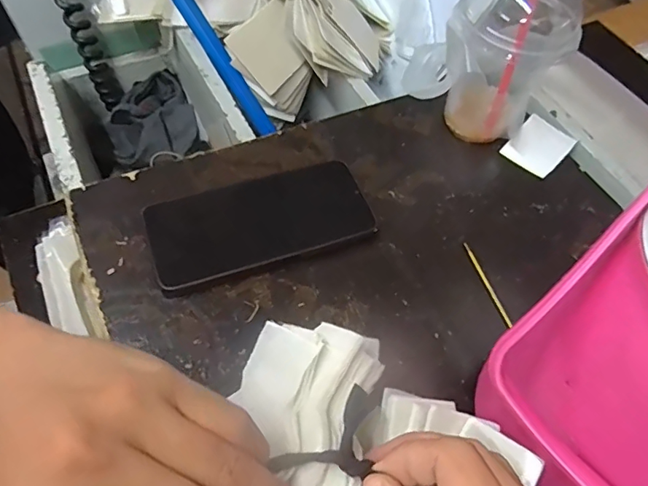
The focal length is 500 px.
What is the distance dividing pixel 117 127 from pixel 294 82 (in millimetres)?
224

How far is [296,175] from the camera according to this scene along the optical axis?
0.39 metres

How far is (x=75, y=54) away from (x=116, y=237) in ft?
1.25

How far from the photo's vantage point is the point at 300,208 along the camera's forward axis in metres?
0.37

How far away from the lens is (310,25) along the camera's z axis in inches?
19.67

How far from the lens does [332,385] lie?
0.25 meters

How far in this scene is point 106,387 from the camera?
172 mm

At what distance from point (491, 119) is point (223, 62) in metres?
0.30

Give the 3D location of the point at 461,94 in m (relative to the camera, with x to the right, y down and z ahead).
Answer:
(0.116, -0.126, 0.417)

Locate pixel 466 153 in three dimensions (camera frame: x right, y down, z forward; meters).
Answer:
(0.129, -0.081, 0.446)

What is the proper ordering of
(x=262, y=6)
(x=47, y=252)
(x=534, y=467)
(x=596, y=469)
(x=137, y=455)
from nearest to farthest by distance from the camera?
(x=137, y=455)
(x=596, y=469)
(x=534, y=467)
(x=262, y=6)
(x=47, y=252)

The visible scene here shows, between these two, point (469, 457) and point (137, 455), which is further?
point (469, 457)

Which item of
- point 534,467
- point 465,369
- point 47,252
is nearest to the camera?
point 534,467

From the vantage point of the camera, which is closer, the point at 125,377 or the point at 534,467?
the point at 125,377

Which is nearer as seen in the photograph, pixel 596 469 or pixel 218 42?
pixel 596 469

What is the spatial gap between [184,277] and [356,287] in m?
0.12

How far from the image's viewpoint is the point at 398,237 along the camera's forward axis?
1.254ft

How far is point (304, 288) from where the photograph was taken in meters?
0.35

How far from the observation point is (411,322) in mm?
346

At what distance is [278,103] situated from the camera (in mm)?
580

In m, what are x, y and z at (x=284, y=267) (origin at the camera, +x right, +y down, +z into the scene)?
(-0.028, 0.018, 0.357)

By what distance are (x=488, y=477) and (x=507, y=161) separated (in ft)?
1.08

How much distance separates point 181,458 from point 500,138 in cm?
38.4
